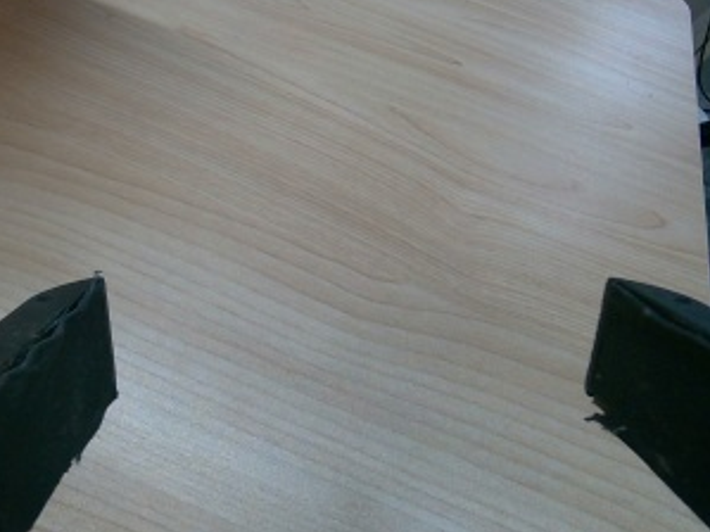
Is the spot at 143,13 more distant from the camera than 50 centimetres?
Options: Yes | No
No
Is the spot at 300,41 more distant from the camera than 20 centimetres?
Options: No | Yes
Yes
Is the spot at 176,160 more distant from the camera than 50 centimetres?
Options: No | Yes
No
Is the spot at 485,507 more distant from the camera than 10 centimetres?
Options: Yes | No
Yes
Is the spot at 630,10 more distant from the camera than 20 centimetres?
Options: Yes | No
Yes
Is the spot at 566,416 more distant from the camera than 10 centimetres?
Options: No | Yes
Yes
